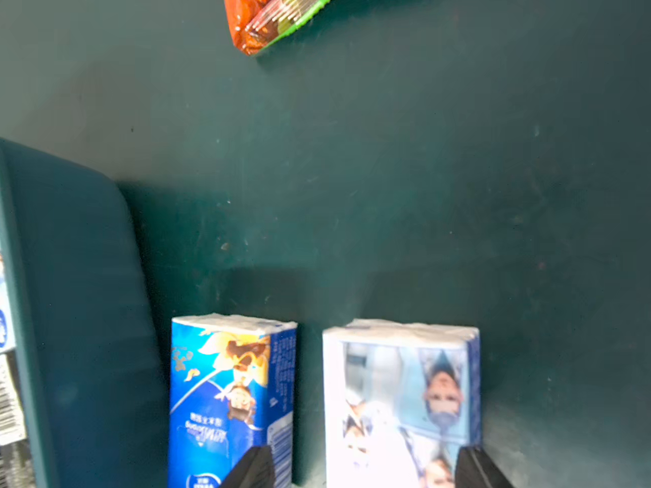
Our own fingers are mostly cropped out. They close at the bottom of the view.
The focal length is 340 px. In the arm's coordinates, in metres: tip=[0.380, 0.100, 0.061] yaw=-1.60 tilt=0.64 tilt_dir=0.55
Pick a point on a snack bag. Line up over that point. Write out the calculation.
Snack bag: pixel (275, 11)
Going straight down, the gripper lands at: (371, 448)
Offset right in the picture ≈ -0.049 m
Offset up in the picture ≈ 0.164 m
Picture right, in the arm's axes = (cos(yaw), sin(yaw)) = (cos(-1.60), sin(-1.60)) = (-0.029, -1.000)
Picture up, in the arm's axes = (-sin(yaw), cos(yaw)) = (1.000, -0.029)
Move = offset right × picture right + offset up × picture up = -0.049 × (-0.029, -1.000) + 0.164 × (1.000, -0.029) = (0.165, 0.044) m
Target = tip + move = (0.380, 0.100) + (0.165, 0.044) = (0.545, 0.144) m
Length of the move = √(0.165² + 0.044²) = 0.171 m
Lined up before moving (within 0.02 m)? 0.171 ≥ 0.02, so no
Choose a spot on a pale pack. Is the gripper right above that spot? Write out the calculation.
Pale pack: pixel (402, 400)
Going straight down, the gripper lands at: (371, 448)
Offset right in the picture ≈ 0.011 m
Offset up in the picture ≈ 0.016 m
Picture right, in the arm's axes = (cos(yaw), sin(yaw)) = (cos(-1.60), sin(-1.60)) = (-0.029, -1.000)
Picture up, in the arm's axes = (-sin(yaw), cos(yaw)) = (1.000, -0.029)
Move = offset right × picture right + offset up × picture up = 0.011 × (-0.029, -1.000) + 0.016 × (1.000, -0.029) = (0.016, -0.011) m
Target = tip + move = (0.380, 0.100) + (0.016, -0.011) = (0.396, 0.089) m
Length of the move = √(0.016² + (-0.011)²) = 0.019 m
Lined up (within 0.02 m)? 0.019 < 0.02, so yes
